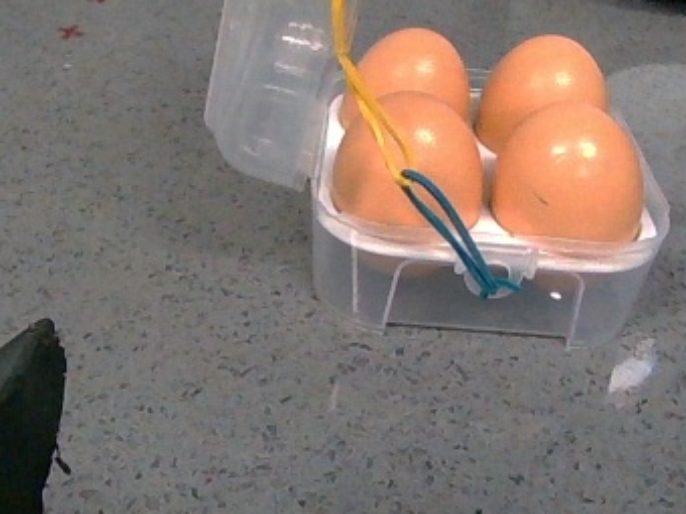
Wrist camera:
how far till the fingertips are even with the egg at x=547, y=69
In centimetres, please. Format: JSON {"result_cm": 16.1}
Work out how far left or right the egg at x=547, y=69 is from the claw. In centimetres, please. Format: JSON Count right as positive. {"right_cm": 6.4}
